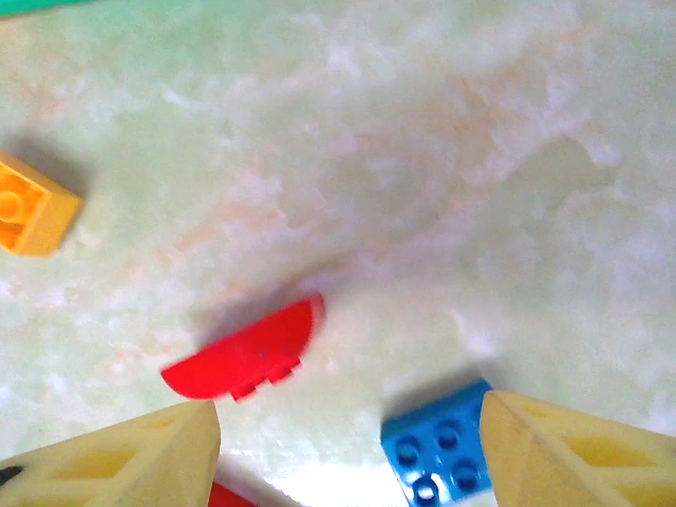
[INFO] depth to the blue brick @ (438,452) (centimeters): 15.4
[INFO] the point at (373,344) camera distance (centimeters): 17.6
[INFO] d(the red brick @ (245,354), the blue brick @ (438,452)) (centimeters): 8.1
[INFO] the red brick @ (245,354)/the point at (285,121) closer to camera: red brick @ (245,354)
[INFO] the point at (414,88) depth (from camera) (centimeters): 17.9
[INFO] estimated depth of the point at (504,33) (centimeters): 17.6
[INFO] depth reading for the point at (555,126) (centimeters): 17.2
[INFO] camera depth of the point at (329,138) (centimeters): 18.3
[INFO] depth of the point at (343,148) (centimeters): 18.2
